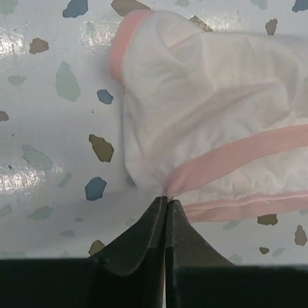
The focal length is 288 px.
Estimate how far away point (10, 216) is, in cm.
16.6
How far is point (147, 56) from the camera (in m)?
0.157
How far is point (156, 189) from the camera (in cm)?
18.1
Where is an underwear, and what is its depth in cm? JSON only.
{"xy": [259, 103], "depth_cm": 18.1}
